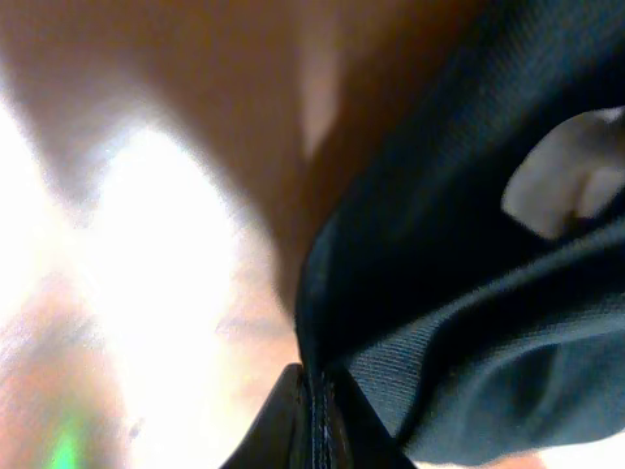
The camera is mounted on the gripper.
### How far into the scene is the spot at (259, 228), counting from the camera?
It's about 88 mm away.

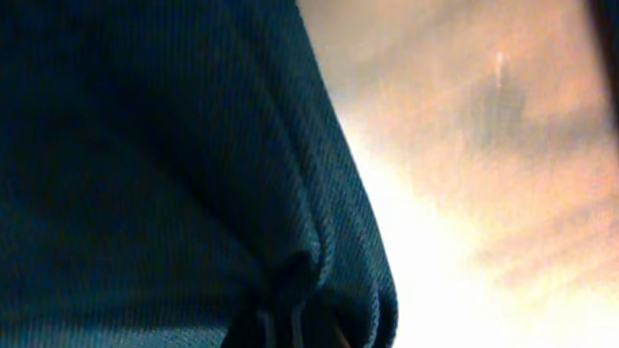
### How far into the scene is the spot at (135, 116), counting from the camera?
It's about 72 mm away.

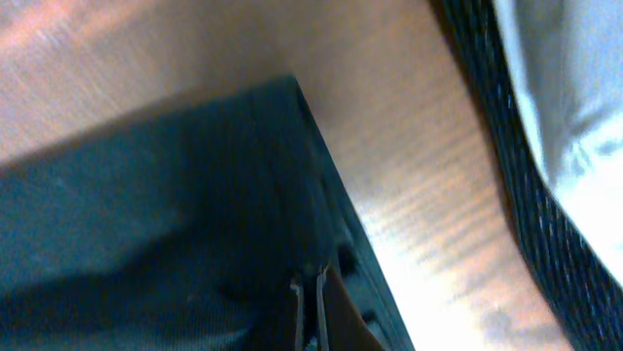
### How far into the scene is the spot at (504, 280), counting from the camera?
It's about 145 mm away.

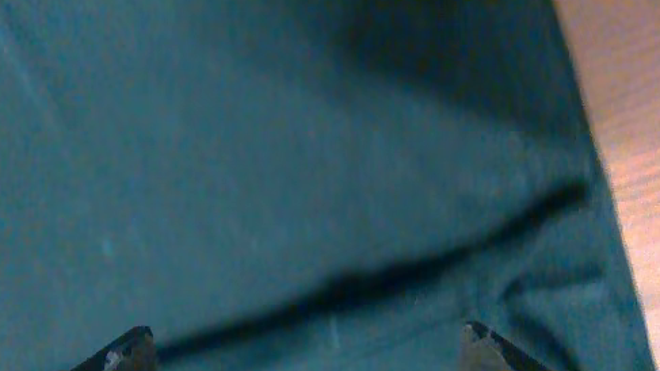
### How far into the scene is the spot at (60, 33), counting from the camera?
It's about 199 mm away.

